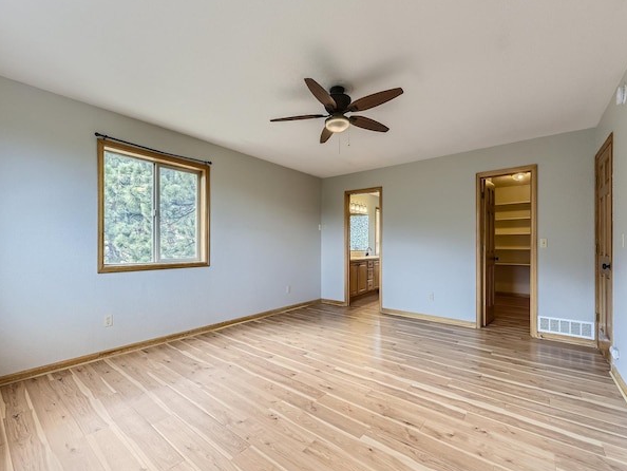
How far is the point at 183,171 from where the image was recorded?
3.72 metres

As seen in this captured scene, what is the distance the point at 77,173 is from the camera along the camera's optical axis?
9.04 ft

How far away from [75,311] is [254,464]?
2333 millimetres

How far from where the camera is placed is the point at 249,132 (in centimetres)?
348

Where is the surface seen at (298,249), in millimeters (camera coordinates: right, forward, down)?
(-274, 5200, 258)

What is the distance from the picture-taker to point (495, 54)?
2010mm

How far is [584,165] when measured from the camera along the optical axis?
3.29 meters

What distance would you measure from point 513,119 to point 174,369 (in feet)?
13.7

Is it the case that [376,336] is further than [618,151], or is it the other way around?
[376,336]

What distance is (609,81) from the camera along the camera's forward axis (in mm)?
2314

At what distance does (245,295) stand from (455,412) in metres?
3.10

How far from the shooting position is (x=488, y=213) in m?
4.23

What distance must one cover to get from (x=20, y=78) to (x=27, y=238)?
1.30 meters

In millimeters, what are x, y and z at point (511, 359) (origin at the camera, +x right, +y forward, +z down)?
(1965, 2844, 1233)

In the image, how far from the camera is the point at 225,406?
2052 millimetres

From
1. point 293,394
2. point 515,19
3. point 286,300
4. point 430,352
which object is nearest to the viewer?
point 515,19

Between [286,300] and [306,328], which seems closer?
[306,328]

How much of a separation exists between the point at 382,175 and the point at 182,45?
3576 millimetres

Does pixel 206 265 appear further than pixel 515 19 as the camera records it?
Yes

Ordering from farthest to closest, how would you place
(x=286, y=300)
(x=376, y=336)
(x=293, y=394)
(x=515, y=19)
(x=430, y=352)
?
(x=286, y=300) → (x=376, y=336) → (x=430, y=352) → (x=293, y=394) → (x=515, y=19)

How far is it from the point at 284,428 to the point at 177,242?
2629 mm

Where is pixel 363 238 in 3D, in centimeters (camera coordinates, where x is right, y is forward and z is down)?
(129, 747, 7)

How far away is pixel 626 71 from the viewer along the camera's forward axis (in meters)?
2.14
